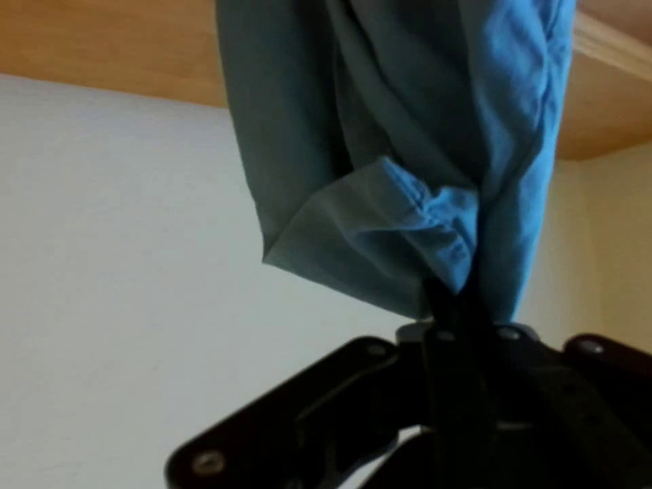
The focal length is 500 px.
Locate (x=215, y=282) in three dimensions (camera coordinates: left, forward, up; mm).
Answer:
(96, 445, -33)

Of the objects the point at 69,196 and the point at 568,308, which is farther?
the point at 568,308

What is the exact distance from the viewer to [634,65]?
44.5cm

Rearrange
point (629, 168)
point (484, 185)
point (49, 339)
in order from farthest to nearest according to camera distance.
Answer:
point (629, 168) > point (49, 339) > point (484, 185)

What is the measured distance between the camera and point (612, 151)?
72.3 centimetres

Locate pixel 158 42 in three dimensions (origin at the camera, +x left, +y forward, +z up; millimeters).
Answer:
(113, 349, 138)

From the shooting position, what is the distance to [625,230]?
0.710 metres

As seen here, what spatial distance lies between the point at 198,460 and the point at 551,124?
11.5cm

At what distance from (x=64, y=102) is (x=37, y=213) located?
8.9 centimetres

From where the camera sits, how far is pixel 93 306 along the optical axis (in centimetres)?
39.8

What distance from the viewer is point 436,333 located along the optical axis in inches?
4.96

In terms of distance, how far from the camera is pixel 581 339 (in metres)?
0.118

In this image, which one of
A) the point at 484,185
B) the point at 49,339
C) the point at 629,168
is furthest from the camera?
the point at 629,168

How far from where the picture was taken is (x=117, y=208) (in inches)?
16.26

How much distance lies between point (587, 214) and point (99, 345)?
2.299ft

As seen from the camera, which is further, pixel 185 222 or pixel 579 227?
pixel 579 227

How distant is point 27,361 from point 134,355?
0.232 ft

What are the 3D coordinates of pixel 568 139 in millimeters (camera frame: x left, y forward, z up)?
(-327, 651, 142)

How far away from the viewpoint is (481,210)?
14.0 cm

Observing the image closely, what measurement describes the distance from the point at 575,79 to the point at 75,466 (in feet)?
1.762

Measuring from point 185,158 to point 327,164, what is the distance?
1.030 feet

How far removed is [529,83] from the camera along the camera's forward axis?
0.122 m

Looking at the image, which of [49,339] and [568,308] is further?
[568,308]
